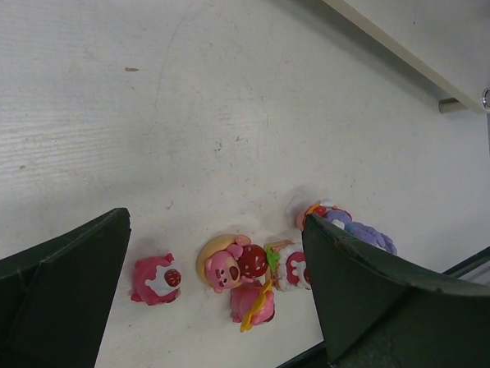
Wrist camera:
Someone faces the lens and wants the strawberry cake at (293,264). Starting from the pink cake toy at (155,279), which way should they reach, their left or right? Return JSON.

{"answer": "left"}

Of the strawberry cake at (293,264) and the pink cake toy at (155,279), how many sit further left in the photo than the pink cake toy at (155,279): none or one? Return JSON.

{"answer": "none"}

